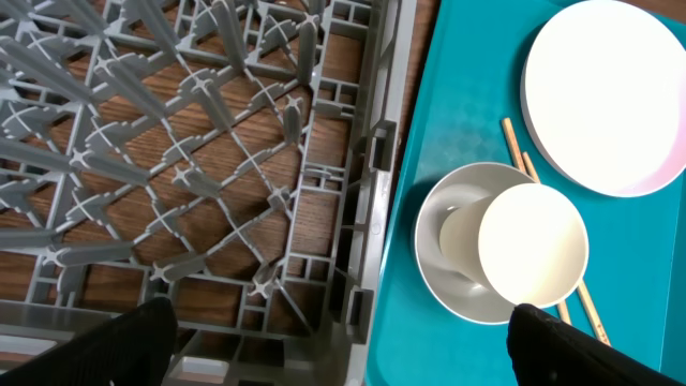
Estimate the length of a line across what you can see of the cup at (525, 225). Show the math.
Actual size ≈ 7.6 cm
Endpoints: (490, 289), (548, 187)
Size in pixels = sqrt((548 - 490)^2 + (289 - 187)^2) = 117 px
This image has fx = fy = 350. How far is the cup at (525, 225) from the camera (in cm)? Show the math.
Distance from the camera = focal length * actual size / size in pixels = 350 * 7.6 / 117 = 22.7 cm
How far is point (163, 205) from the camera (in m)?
0.263
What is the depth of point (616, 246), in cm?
32.6
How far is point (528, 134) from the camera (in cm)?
32.3
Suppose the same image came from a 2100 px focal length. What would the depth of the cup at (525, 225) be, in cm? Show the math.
Distance from the camera = focal length * actual size / size in pixels = 2100 * 7.6 / 117 = 136.4 cm
